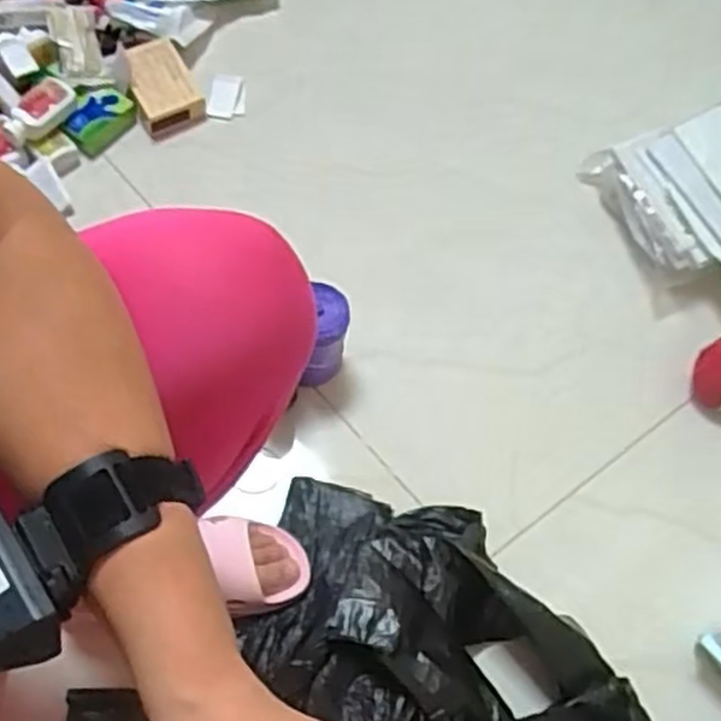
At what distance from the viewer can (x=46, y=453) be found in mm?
302

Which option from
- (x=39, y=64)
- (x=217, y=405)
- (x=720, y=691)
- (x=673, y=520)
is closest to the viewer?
(x=217, y=405)

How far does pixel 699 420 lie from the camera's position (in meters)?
0.92

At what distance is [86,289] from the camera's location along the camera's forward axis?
0.34m

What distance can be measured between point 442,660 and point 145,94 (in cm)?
74.8

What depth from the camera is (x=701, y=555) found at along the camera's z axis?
2.754 ft

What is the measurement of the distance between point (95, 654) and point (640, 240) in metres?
0.72

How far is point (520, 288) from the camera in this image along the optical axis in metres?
0.98

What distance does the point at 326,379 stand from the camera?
34.74 inches

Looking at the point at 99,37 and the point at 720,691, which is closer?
the point at 720,691

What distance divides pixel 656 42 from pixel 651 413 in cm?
53.0

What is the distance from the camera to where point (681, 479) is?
88.5cm

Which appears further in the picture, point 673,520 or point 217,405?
point 673,520

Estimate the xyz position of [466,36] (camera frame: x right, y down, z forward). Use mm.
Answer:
(128, -409, 1211)

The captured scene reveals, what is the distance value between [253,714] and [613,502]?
2.195 ft

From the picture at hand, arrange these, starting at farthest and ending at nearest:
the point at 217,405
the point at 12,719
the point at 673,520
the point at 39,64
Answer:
the point at 39,64
the point at 673,520
the point at 12,719
the point at 217,405

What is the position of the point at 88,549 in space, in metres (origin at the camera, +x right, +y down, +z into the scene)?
(-0.100, 0.069, 0.290)

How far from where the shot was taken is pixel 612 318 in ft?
3.20

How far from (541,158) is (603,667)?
622 millimetres

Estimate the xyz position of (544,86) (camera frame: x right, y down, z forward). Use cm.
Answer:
(22.2, -33.2, 116.9)

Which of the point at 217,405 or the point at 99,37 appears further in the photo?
the point at 99,37

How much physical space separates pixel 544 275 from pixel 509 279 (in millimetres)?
40

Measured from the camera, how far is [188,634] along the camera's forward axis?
0.27m
